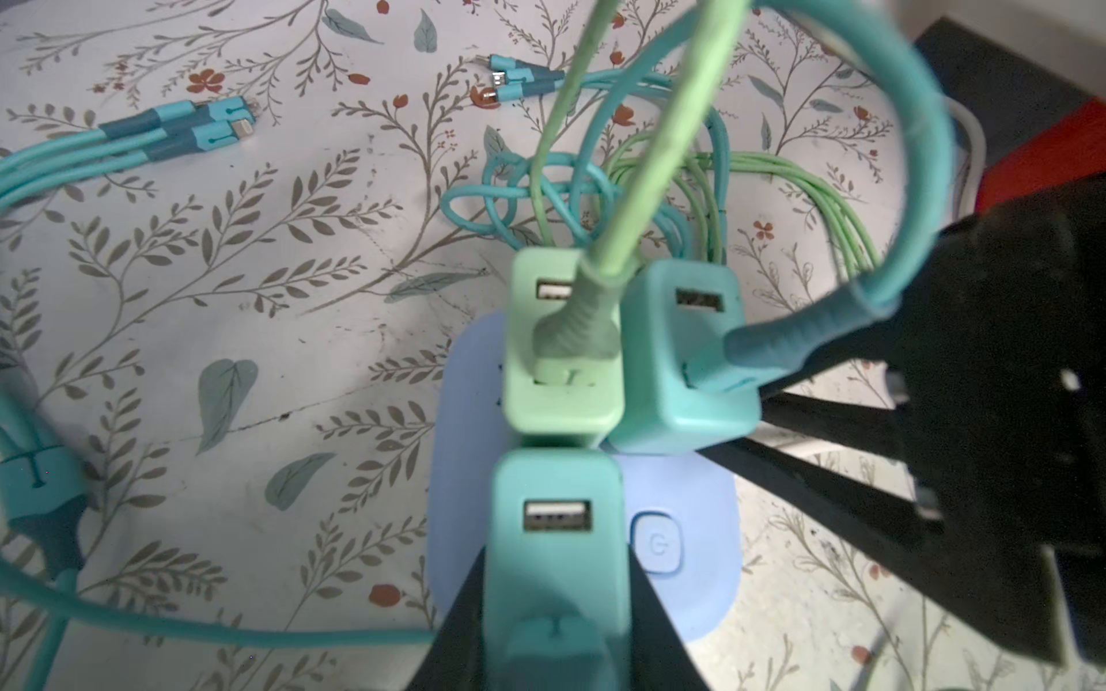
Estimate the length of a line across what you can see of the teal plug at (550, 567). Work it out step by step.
True span ≈ 2.5 cm
Opposite edges: (485, 567), (628, 569)
Span in pixels = √((628 − 485)² + (569 − 567)²) = 143 px
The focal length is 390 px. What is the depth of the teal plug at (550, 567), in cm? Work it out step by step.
Depth = focal length × true span ÷ span in pixels = 390 × 2.5 ÷ 143 = 6.8 cm
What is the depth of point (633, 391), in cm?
8.9
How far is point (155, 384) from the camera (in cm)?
13.7
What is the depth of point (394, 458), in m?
0.142
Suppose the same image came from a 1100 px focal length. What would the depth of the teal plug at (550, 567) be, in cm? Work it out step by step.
Depth = focal length × true span ÷ span in pixels = 1100 × 2.5 ÷ 143 = 19.2 cm
